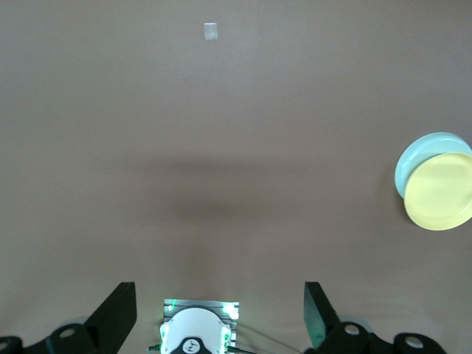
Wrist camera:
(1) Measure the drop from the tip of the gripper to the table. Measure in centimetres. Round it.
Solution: 48 centimetres
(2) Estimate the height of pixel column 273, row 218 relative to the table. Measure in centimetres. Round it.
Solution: 0 centimetres
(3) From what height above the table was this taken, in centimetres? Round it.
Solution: 62 centimetres
